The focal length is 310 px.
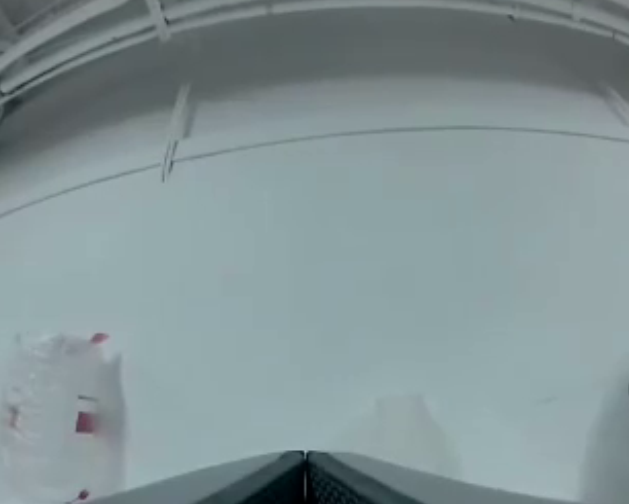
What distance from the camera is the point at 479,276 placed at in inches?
36.06

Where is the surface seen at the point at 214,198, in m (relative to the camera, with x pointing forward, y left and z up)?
(1.169, 0.382, 0.211)

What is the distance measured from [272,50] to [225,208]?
1255 millimetres

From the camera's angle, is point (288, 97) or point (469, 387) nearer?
point (469, 387)

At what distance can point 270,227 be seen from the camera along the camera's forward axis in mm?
1073

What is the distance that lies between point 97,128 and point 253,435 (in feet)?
6.07

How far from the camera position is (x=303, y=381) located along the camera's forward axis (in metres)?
0.80

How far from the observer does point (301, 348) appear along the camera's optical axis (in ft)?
2.77

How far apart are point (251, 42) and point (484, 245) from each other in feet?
6.22

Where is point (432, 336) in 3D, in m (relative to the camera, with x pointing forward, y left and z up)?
(0.832, -0.341, -0.237)

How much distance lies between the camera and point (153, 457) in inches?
27.74

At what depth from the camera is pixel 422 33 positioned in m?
1.80

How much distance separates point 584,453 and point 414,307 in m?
0.69

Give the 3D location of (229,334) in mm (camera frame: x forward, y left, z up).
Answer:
(885, 257, -243)

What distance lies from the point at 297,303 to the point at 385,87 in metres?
1.20

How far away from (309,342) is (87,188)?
131.1 cm

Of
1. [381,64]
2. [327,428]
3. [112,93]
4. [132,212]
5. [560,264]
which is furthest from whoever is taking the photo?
[112,93]

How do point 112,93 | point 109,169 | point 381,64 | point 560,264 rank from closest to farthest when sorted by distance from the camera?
point 560,264, point 109,169, point 381,64, point 112,93

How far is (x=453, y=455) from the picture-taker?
2.155ft

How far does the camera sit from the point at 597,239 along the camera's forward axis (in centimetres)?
95.3

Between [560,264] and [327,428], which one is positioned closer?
[327,428]

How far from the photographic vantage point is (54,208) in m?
1.28

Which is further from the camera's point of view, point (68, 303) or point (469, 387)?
point (68, 303)
